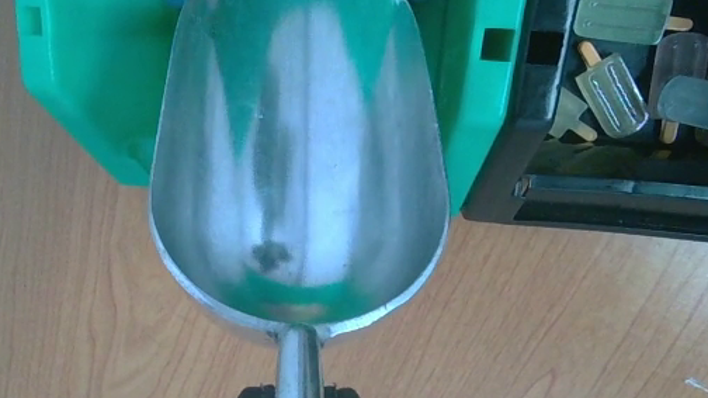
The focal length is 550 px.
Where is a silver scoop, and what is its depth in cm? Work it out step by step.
Location: (299, 194)
Edges: (165, 262), (436, 262)
Size in the image = 436 - 165 = 271 px
Real size: about 5.0 cm
Distance from the camera = focal length * real size / size in the image = 550 * 5.0 / 271 = 10.1 cm
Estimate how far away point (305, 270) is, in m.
0.105
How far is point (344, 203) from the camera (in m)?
0.111
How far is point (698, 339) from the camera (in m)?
0.213
